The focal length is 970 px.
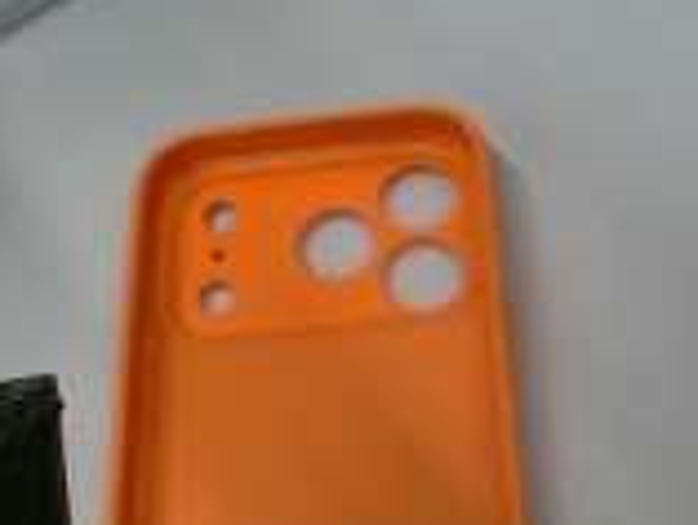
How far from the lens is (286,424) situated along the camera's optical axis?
0.190 m

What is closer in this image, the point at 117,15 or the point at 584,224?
the point at 584,224

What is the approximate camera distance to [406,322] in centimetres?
19.7

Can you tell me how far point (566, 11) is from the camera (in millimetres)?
236

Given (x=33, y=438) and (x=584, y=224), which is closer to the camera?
(x=33, y=438)

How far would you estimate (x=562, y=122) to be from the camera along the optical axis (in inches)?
8.60

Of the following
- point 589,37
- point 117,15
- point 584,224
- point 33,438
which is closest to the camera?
point 33,438

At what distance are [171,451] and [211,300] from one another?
0.035m

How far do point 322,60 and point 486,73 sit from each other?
4.1cm

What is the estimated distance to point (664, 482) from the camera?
0.172 meters

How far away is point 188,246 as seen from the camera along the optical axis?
8.56 inches

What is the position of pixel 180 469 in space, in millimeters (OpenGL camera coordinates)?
(-33, -41, -190)

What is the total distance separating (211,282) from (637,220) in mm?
92

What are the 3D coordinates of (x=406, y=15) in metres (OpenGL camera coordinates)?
(0.015, 0.061, -0.244)

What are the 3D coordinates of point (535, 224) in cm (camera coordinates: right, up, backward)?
(4.0, 0.8, -20.6)

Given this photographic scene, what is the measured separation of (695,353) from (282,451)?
83 millimetres

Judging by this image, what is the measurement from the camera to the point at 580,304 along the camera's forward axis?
194mm

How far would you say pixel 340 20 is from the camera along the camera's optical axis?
0.247 meters

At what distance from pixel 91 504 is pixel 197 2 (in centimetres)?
13.4

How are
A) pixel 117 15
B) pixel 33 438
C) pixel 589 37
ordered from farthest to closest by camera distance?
pixel 117 15
pixel 589 37
pixel 33 438

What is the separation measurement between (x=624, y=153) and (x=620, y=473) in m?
0.074

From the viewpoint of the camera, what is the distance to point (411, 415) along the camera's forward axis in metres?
0.186

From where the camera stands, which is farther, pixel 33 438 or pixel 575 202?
pixel 575 202
